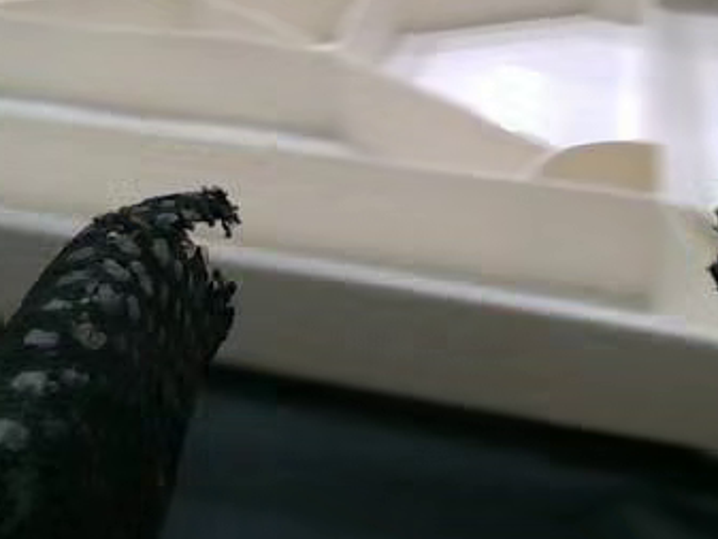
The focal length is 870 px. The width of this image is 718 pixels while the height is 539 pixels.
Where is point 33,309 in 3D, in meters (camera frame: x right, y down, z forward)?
(-0.027, 0.003, 0.074)

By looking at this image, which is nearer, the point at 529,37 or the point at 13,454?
the point at 13,454

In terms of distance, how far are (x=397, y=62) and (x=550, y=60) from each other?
0.06m

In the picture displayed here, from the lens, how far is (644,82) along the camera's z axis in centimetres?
30.4

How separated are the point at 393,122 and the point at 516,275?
0.08 metres

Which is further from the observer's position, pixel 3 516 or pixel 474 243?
pixel 474 243

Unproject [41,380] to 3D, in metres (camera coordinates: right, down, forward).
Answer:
(-0.023, 0.008, 0.066)

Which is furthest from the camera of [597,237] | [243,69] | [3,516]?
[243,69]

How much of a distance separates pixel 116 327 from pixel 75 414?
0.035 feet

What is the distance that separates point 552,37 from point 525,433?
0.686 feet

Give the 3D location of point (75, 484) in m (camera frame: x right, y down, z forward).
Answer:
(-0.020, 0.015, 0.065)

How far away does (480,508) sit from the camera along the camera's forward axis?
172 millimetres

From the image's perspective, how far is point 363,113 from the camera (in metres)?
0.26

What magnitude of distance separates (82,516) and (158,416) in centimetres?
1.5

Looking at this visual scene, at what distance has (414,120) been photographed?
24.7 centimetres

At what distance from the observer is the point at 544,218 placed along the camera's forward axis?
0.640 ft

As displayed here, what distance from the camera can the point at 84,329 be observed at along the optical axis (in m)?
0.07

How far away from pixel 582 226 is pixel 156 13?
7.99 inches

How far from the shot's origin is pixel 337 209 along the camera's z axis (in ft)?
0.68

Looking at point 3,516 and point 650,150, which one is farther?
point 650,150

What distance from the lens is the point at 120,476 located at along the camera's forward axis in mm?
72

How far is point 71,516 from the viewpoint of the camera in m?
0.07

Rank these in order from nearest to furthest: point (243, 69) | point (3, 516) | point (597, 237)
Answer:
point (3, 516), point (597, 237), point (243, 69)
